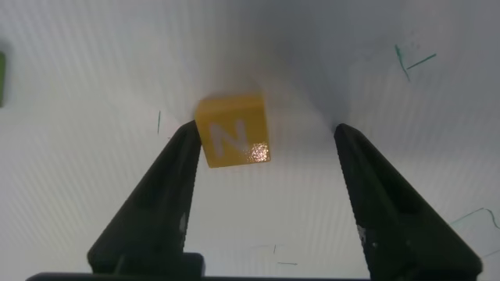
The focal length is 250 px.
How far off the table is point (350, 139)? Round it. 2 cm
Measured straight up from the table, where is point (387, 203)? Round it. 5 cm
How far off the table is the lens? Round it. 11 cm
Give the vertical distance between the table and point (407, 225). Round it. 6 cm
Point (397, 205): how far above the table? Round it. 5 cm
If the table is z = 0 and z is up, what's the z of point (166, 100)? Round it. 0 cm
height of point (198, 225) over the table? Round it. 0 cm
